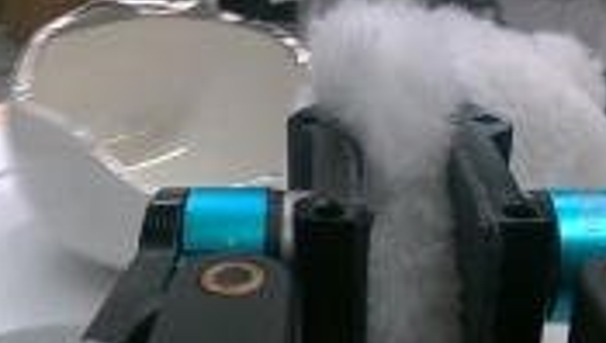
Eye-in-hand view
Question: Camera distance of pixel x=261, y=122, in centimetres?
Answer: 35.5

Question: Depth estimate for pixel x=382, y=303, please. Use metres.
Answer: 0.091

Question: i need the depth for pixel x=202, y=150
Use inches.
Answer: 14.5

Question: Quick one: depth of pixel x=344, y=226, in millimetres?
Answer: 81

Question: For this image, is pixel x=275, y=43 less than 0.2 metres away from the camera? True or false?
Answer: false

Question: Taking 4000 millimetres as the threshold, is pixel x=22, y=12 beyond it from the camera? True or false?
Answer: false

